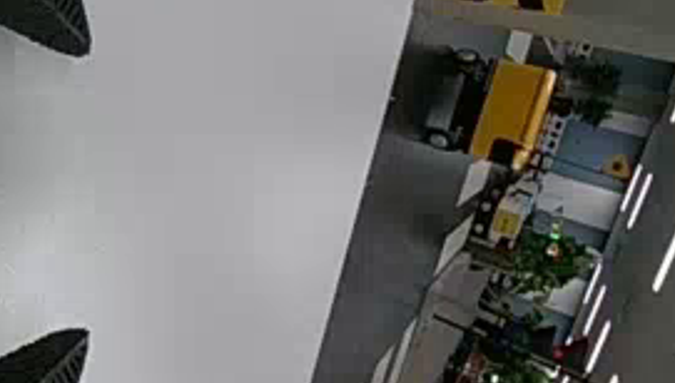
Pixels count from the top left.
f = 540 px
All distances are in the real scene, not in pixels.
- What distance separates the point at (220,78) from the point at (222,332)?
- 0.6 feet
- What is the Euclidean distance between the point at (621,125) and the point at (571,105)?
- 3.2 feet
- Check which of the point at (571,105) and the point at (519,257) is farther from the camera.
- The point at (571,105)
- Please determine whether the point at (581,162) is closer to the camera than the point at (222,332). Answer yes or no.
- No
